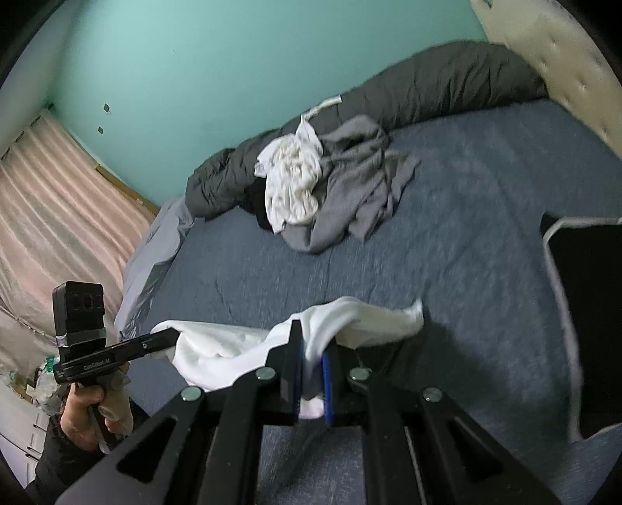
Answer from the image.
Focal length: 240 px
The teal wall seen at column 194, row 78: how much farther than the spot at pixel column 450, row 97? In centimetres, please. Round it. Don't use digits. thirty-two centimetres
How far is the spot at pixel column 416, row 225 to the teal wall seen at column 194, row 78? In centimetres, please. Round it. Don't use digits. one hundred twenty-four centimetres
Give me the direct distance from the spot at pixel column 130, row 143 to the spot at pixel column 124, row 256. In centimetres, please. Round it. Don't use digits. eighty-six centimetres
